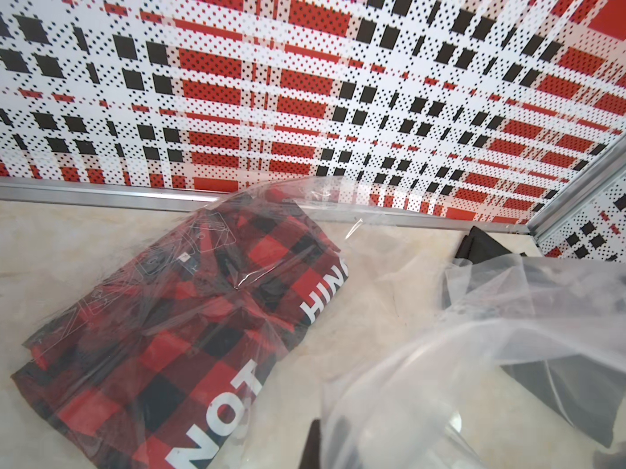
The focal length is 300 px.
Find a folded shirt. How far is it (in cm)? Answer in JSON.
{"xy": [182, 342], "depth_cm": 31.7}
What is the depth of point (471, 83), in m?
0.41
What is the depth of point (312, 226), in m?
0.47
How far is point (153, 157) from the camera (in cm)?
43.6
